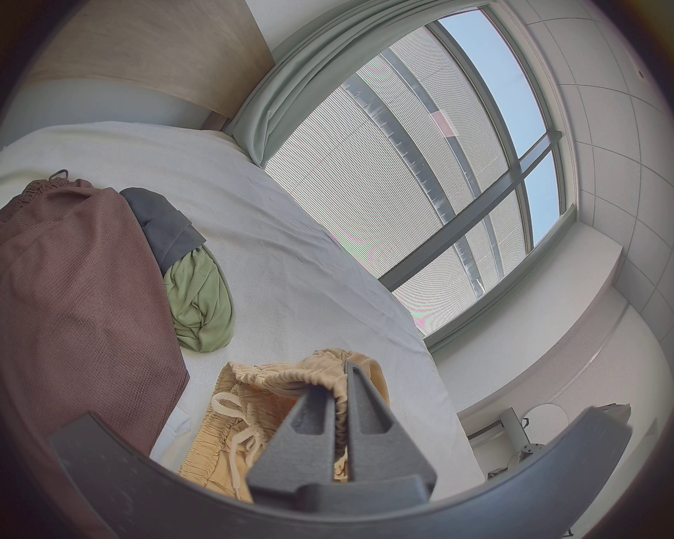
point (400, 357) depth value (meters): 0.679
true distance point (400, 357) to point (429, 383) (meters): 0.304
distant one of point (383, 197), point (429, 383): point (383, 197)
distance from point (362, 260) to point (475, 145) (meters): 1.323
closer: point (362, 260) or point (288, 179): point (288, 179)
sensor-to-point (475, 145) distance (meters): 1.022
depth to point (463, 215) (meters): 1.302
